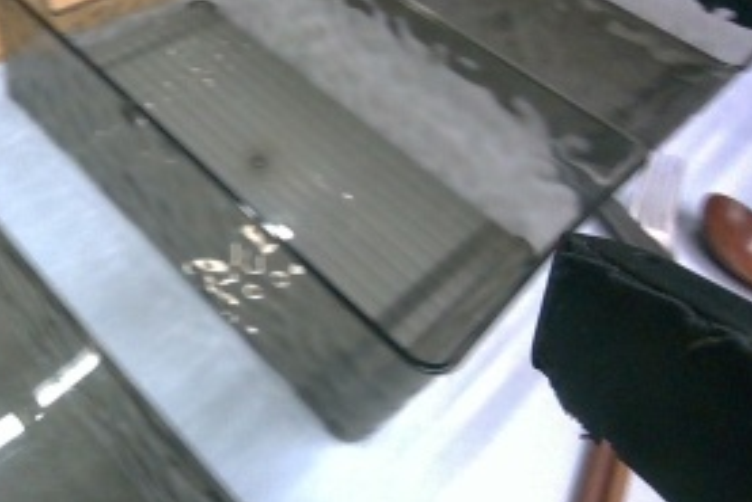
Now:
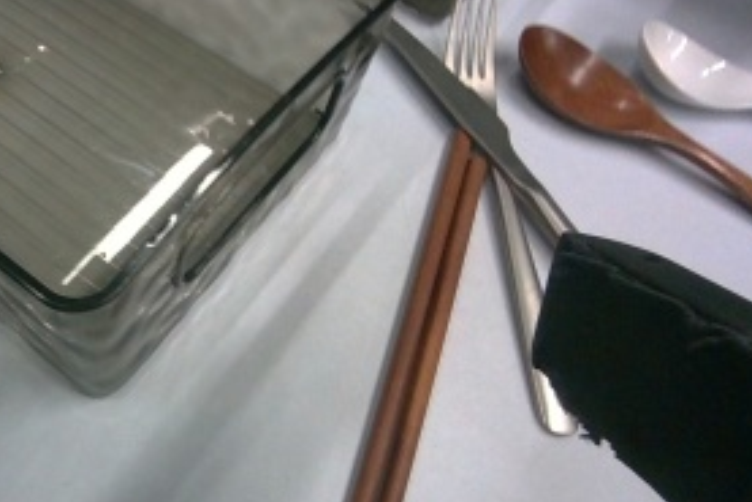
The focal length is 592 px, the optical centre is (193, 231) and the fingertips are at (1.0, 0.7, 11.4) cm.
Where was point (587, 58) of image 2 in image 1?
out of view
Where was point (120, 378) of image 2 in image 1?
[373, 430]
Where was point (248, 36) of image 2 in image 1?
[469, 168]
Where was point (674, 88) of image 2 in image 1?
out of view
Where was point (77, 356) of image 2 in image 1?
[374, 406]
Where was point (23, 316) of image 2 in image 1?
[335, 365]
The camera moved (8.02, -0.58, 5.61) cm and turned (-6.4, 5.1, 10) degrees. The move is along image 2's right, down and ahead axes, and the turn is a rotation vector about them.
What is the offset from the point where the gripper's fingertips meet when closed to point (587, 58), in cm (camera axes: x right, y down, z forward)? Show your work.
Same point in image 1: out of view, so can't triangulate
Depth ≈ 25.8 cm
Right of the camera ≈ 17.4 cm
Down from the camera ≈ -7.7 cm
From the fingertips = (right, down, depth) - fingertips = (17.4, -7.7, 25.8) - (1.0, 0.7, 11.4) = (16.4, -8.4, 14.4) cm
Between the fingers? no
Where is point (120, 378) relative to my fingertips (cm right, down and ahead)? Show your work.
Same point in image 1: (373, 430)
Lens distortion: small
With the camera's turn undone = (373, 430) rotated by (6.4, -5.1, -10) degrees = (337, 328)
Parallax in x = 337 - 120 = 217 px
Pixels from centre = 337 - 193 = 144 px
Depth = (focal length · move right - pixels from centre · move ahead) / parallax = (592 · 8.02 - 144 · 5.61) / 217 = (4747.84 - 807.84) / 217 = 3940 / 217 = 18.2 cm
Right of the camera = (x - centre x) · depth / focal length = (120 - 193) · 18.2 / 592 = -2.2 cm
Down from the camera = (y - centre y) · depth / focal length = (378 - 231) · 18.2 / 592 = 4.5 cm
From the fingertips = (right, down, depth) - fingertips = (-2.2, 4.5, 18.2) - (1.0, 0.7, 11.4) = (-3.2, 3.8, 6.8) cm
Between the fingers? no
